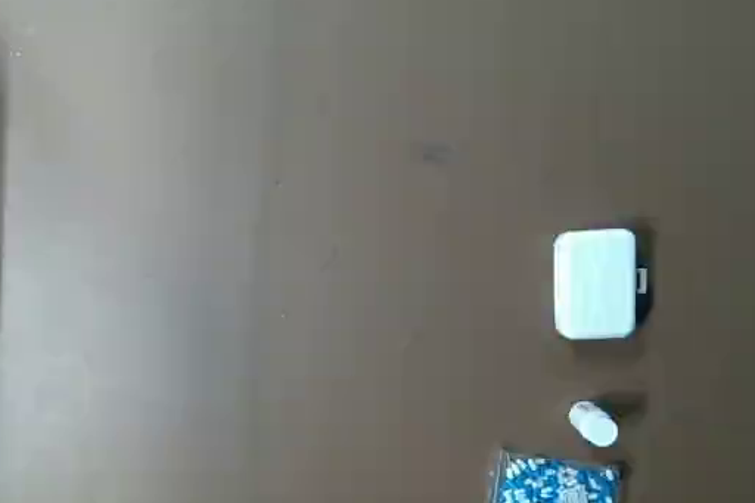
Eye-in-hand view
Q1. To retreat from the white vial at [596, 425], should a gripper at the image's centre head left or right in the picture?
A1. Left.

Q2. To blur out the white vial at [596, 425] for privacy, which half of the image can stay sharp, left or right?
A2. Left.

